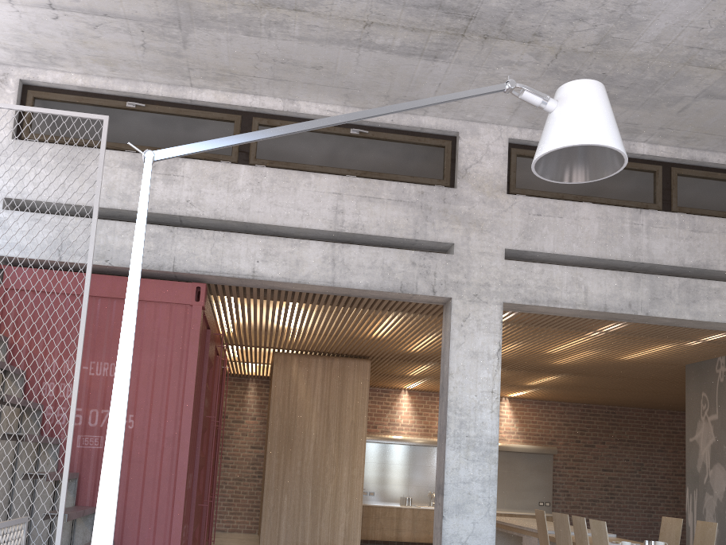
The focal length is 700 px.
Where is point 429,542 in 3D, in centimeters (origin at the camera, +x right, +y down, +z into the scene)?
(127, 514, 1282)

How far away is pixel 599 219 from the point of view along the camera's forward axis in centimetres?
744

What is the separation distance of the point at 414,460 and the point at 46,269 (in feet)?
29.4

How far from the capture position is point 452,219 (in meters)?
7.20

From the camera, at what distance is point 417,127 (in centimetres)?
743

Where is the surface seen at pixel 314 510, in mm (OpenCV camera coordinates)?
(-716, 3497, 9925)

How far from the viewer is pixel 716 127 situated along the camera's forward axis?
7377 mm

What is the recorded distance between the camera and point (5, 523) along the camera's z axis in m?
4.49

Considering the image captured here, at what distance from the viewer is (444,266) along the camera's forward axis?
23.1 ft

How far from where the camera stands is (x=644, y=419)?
15260mm

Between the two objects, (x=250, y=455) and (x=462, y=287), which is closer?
(x=462, y=287)

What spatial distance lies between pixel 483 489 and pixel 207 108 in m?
4.63

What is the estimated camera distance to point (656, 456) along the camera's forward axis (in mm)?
15078

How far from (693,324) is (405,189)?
11.1 feet

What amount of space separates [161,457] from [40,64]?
12.8 feet

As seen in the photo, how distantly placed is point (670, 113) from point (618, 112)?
496 mm

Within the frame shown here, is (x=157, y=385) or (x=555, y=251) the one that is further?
(x=555, y=251)

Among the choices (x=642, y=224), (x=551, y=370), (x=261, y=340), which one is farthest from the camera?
(x=551, y=370)

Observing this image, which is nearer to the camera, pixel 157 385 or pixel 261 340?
pixel 157 385

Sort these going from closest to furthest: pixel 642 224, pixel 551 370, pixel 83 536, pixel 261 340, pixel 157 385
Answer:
pixel 83 536 < pixel 157 385 < pixel 642 224 < pixel 261 340 < pixel 551 370

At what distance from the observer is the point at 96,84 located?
702 cm

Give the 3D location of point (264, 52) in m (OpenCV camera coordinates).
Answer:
(-0.88, -1.93, 6.54)

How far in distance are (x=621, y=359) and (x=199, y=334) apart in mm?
6047
